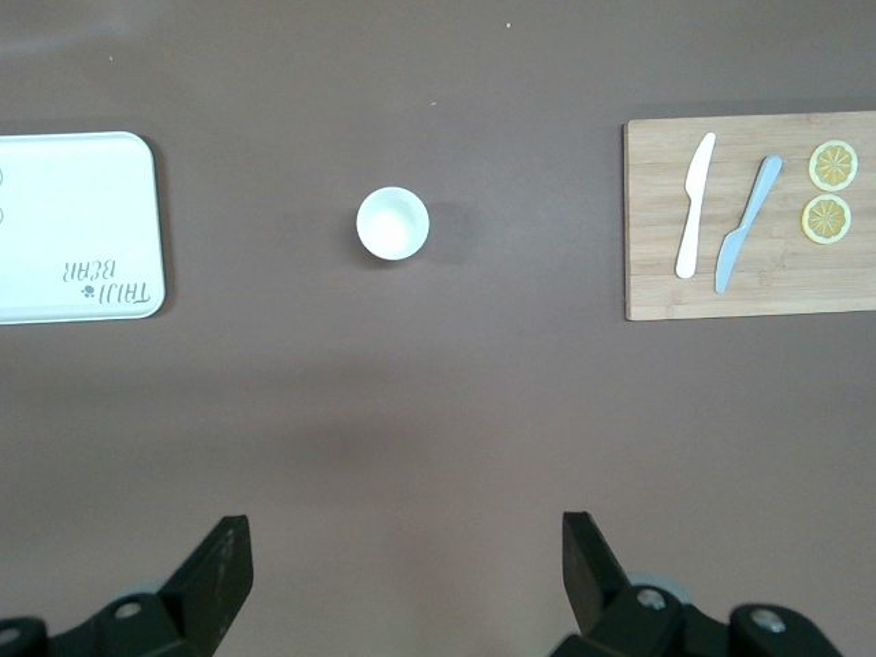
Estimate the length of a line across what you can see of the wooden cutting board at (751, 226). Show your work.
True size: about 23.6 cm
Edge pixels: (748, 117), (754, 314)
Size in pixels = sqrt((754 - 748)^2 + (314 - 117)^2) = 197 px
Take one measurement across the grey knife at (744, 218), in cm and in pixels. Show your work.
True size: about 16.5 cm
Edge pixels: (715, 283), (774, 155)
Size in pixels = sqrt((774 - 715)^2 + (283 - 155)^2) = 141 px
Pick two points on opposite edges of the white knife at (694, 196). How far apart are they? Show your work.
True size: about 16.8 cm
Edge pixels: (682, 278), (703, 137)
Size in pixels = sqrt((703 - 682)^2 + (278 - 137)^2) = 143 px
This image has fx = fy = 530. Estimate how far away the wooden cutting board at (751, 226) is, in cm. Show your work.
Depth = focal length * true size / size in pixels = 530 * 23.6 / 197 = 63.5 cm
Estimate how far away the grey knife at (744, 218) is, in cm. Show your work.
Depth = focal length * true size / size in pixels = 530 * 16.5 / 141 = 62.0 cm
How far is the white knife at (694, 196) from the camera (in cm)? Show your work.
Depth = focal length * true size / size in pixels = 530 * 16.8 / 143 = 62.3 cm
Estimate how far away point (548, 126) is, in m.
0.63
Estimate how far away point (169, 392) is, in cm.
65.6
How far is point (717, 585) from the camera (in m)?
0.69
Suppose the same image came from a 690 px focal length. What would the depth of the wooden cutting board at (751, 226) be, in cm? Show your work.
Depth = focal length * true size / size in pixels = 690 * 23.6 / 197 = 82.7 cm
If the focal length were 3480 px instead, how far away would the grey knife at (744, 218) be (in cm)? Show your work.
Depth = focal length * true size / size in pixels = 3480 * 16.5 / 141 = 407.2 cm
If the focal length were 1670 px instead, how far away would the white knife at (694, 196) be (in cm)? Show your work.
Depth = focal length * true size / size in pixels = 1670 * 16.8 / 143 = 196.2 cm
